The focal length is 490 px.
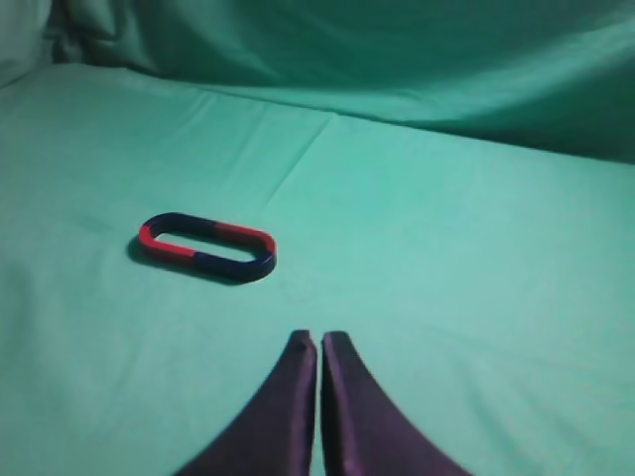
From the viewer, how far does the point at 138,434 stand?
389 mm

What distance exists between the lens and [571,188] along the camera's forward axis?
59.8 cm

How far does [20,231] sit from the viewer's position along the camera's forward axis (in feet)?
1.931

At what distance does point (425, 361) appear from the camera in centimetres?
43.3

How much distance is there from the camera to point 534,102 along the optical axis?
0.637 meters

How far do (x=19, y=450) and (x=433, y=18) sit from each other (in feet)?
2.056

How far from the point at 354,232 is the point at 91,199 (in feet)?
1.121

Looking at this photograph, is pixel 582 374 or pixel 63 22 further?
pixel 63 22

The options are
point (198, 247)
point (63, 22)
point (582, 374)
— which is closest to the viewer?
point (582, 374)

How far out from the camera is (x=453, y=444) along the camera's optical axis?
1.243 feet

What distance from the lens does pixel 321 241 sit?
1.807 feet

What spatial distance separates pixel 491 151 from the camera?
664 millimetres

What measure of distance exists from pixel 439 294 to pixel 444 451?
155mm

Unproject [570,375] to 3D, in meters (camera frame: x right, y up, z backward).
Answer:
(0.213, -0.133, -0.419)

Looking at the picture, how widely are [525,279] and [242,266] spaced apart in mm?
289

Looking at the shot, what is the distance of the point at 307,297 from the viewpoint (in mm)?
490

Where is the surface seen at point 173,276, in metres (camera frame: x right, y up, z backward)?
(-0.155, -0.060, -0.517)

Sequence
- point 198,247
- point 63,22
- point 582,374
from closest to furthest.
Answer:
point 582,374
point 198,247
point 63,22

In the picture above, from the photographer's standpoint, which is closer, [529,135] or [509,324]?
[509,324]

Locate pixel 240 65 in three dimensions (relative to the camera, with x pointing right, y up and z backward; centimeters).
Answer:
(-12.9, 25.2, -79.9)

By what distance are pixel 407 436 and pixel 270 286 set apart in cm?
43.7

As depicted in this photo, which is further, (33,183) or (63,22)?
(63,22)

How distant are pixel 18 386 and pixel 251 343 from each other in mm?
202
